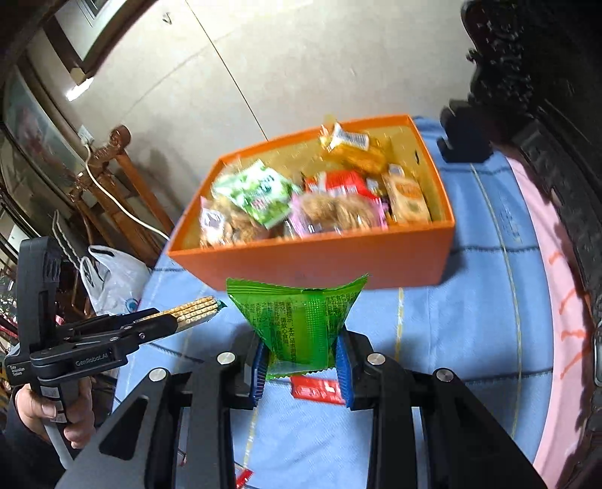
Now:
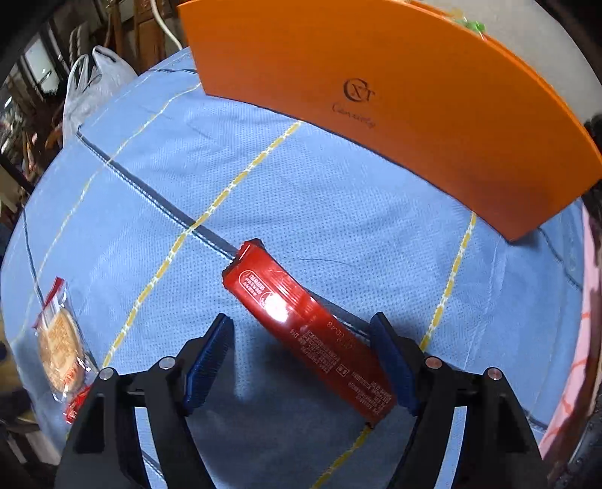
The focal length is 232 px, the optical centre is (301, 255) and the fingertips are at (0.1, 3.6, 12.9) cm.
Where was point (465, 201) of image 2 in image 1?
[392, 284]
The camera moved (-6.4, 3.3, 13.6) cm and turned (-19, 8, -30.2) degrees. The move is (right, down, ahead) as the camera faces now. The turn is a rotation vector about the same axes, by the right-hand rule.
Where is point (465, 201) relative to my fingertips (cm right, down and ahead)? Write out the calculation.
In image 1: (392, 284)
Lens distortion: too large to triangulate
Depth ≈ 13.8 cm
Right of the camera ≈ 12.3 cm
Down from the camera ≈ -4.0 cm
Offset = (right, down, depth) - fingertips = (12.3, -4.0, 13.8) - (0.1, 3.6, 12.9) = (12.2, -7.6, 0.9) cm
Would closing now pinch that exact spot? no
